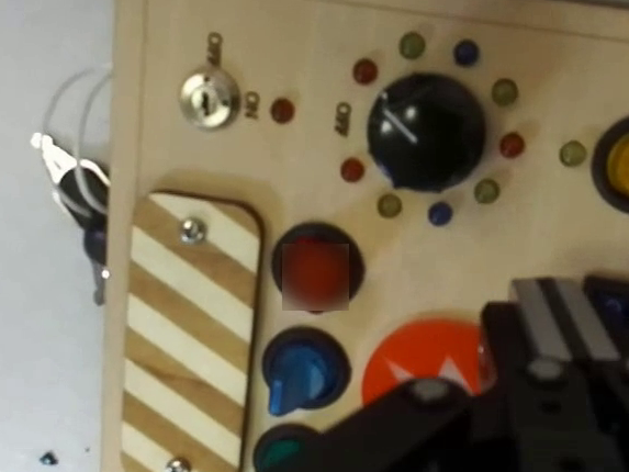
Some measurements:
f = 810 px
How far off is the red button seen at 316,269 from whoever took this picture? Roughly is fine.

20 cm

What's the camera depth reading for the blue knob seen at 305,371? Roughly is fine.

20 cm

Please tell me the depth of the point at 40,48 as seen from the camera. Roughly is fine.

23 cm

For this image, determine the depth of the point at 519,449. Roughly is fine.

10 cm

